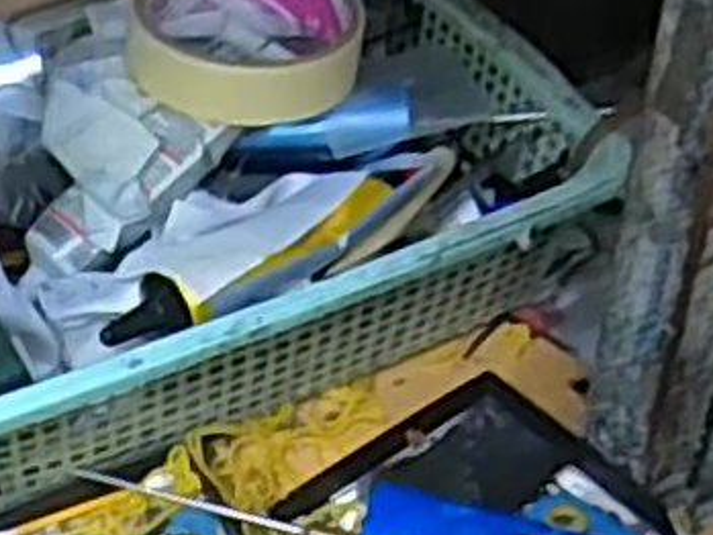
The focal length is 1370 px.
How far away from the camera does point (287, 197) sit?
499 millimetres

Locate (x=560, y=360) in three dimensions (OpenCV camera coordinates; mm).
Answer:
(71, 33, 505)

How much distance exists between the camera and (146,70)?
0.493 m

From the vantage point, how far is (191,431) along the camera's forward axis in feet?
1.512

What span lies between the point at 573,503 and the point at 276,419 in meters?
0.103

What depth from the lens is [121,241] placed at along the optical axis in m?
0.474

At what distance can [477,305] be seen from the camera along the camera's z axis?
50.4 centimetres

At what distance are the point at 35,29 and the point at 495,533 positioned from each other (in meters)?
0.268

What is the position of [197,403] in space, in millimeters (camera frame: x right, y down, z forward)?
(-53, 45, 451)

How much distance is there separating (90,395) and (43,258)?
0.283 ft

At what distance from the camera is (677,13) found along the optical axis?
1.166 feet

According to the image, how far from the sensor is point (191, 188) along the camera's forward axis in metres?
0.491

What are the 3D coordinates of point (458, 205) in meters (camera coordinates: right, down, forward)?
(0.035, -0.022, 0.498)

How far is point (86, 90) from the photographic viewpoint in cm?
48.2

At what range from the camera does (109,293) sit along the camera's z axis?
1.519 feet
